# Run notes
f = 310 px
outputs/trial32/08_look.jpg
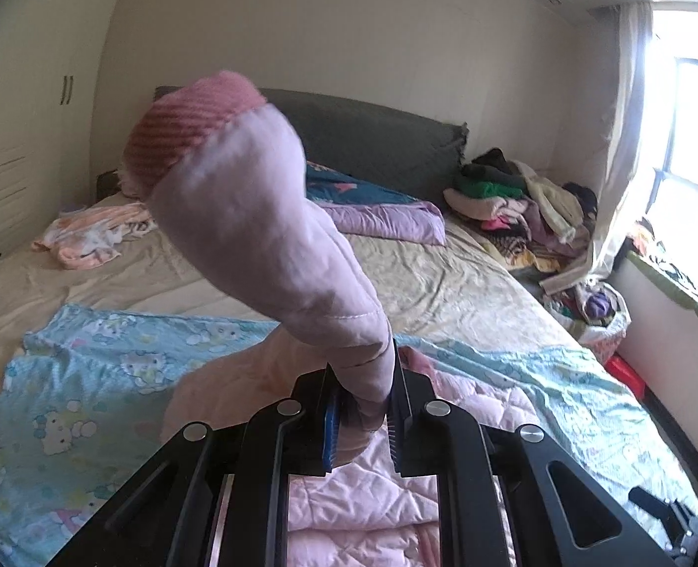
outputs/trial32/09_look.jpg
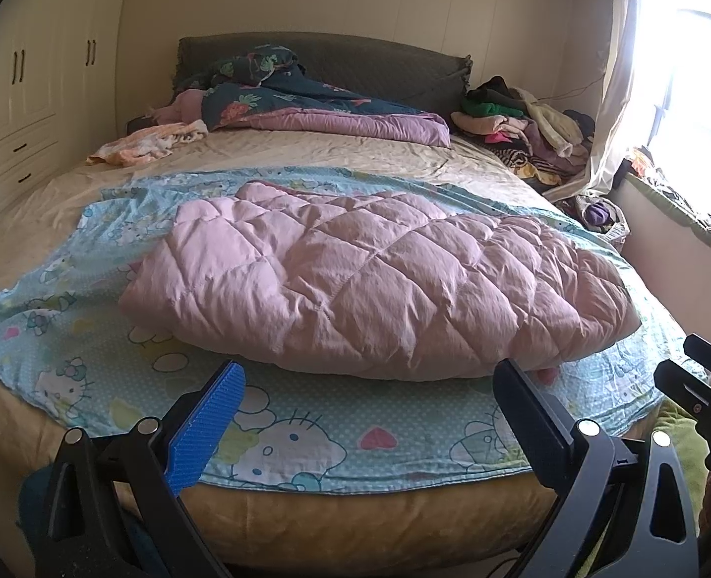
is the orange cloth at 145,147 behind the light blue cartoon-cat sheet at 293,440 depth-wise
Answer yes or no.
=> yes
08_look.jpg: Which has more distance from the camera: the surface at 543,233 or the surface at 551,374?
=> surface at 543,233
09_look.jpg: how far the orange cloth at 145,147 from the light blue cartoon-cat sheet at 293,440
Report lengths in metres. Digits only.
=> 1.10
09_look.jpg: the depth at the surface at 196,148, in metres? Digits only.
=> 0.93
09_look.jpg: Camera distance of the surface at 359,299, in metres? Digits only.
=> 0.23
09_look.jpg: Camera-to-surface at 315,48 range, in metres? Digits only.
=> 1.59
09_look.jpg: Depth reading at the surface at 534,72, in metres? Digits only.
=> 1.82
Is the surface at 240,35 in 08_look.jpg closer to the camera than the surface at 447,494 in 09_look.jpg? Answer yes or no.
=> no
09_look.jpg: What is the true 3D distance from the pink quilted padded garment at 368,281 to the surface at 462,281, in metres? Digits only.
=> 0.09
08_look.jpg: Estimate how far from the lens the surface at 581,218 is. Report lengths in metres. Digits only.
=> 1.51
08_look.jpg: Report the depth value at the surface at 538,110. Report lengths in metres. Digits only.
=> 1.90
